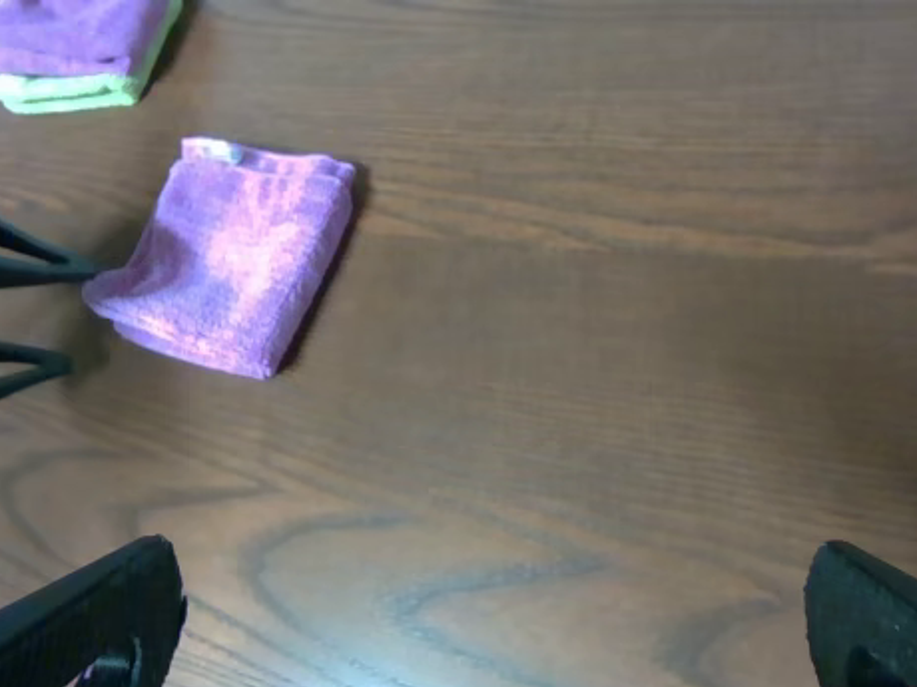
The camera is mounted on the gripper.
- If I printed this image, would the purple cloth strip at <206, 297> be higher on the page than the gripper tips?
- yes
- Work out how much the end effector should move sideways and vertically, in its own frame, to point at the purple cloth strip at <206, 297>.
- left by 184 mm, then down by 68 mm
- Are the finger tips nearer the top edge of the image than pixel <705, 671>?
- yes
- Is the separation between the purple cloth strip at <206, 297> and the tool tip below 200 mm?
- no
